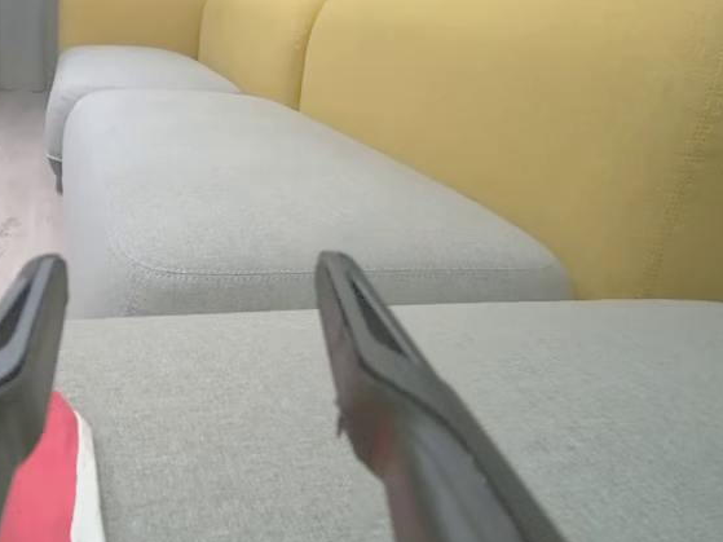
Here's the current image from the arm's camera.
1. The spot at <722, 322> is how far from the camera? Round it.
Around 25 inches
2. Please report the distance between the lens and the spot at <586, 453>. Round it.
Around 15 inches
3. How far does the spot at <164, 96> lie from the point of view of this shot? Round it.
Around 53 inches
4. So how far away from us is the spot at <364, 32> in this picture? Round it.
Around 55 inches
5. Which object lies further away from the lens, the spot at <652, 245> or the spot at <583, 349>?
The spot at <652, 245>
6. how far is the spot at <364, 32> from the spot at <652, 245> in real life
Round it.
Around 32 inches
